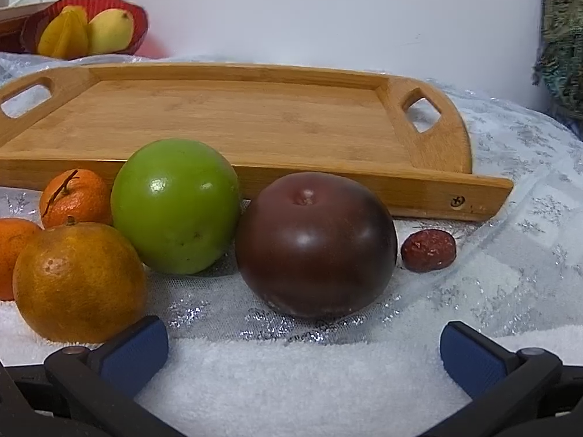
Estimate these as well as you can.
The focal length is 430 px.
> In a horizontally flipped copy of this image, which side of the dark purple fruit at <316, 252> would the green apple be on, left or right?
Right
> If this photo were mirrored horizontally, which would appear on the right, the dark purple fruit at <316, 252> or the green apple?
The green apple
